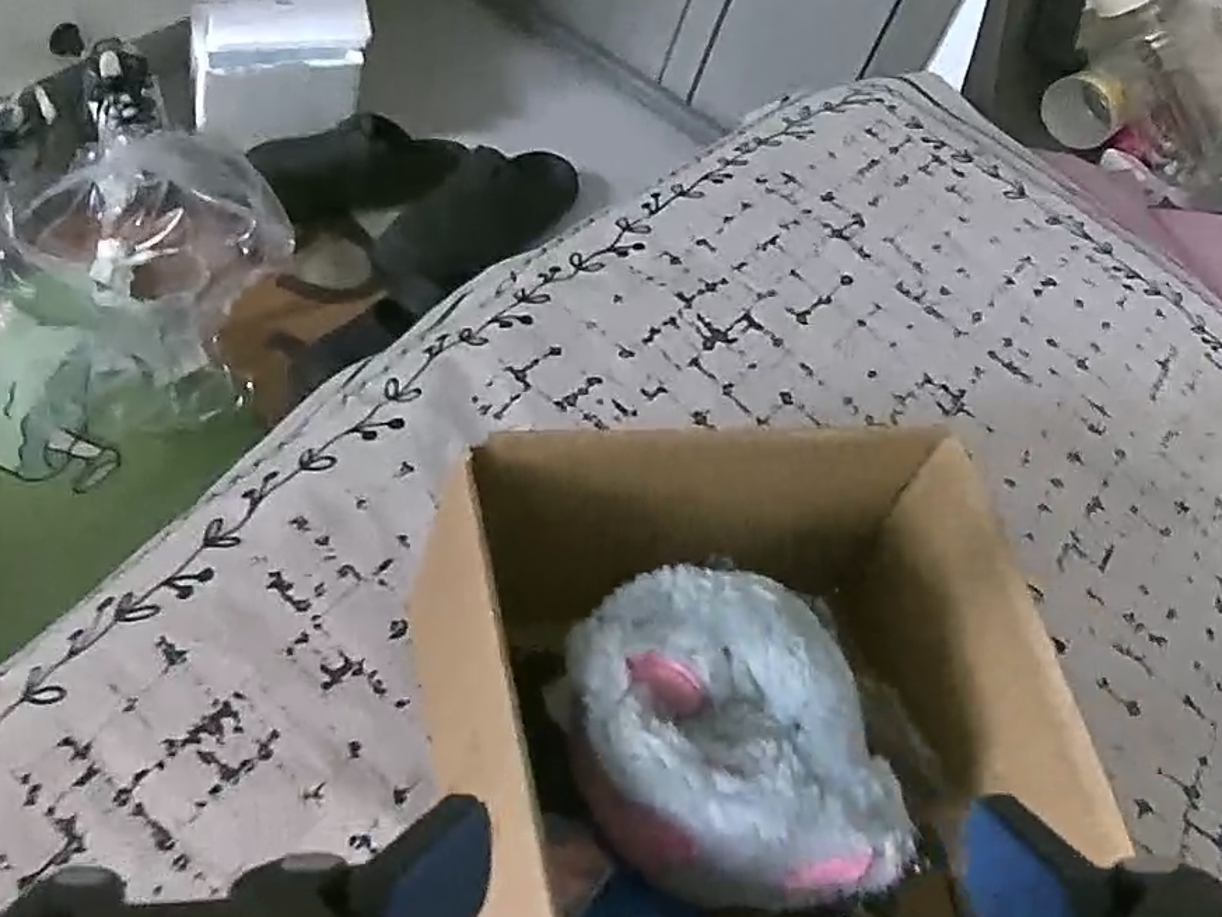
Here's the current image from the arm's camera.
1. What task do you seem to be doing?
Picking or placing items in a box
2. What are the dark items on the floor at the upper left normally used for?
Wearing on the feet
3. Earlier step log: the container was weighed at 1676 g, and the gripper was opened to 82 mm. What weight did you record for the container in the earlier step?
1676 g
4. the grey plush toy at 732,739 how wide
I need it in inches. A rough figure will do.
3in
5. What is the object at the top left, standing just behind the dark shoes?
It is a white box.
